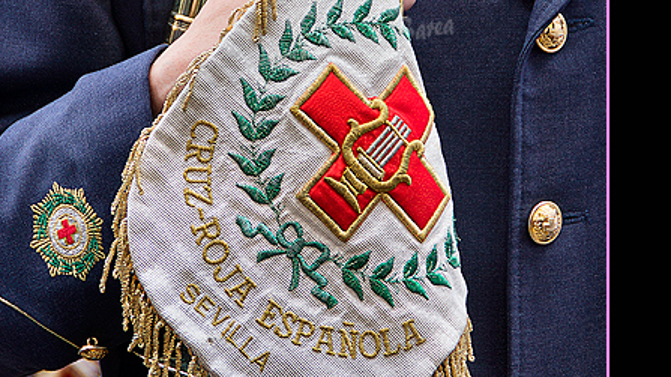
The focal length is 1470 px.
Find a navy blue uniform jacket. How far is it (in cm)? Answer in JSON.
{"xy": [75, 104], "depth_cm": 82.2}
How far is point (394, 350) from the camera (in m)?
0.791
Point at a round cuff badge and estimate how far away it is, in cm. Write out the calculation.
Location: (66, 232)
Edges: (54, 183), (78, 278)
Apparent size = √((78 - 54)² + (278 - 183)²) = 98 px
Actual size ≈ 5.4 cm
Distance = focal length × actual size / apparent size = 1470 × 5.4 / 98 = 81.0 cm
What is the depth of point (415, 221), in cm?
79.4
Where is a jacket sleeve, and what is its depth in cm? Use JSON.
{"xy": [23, 51], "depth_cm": 84.9}
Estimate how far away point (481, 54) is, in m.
0.876
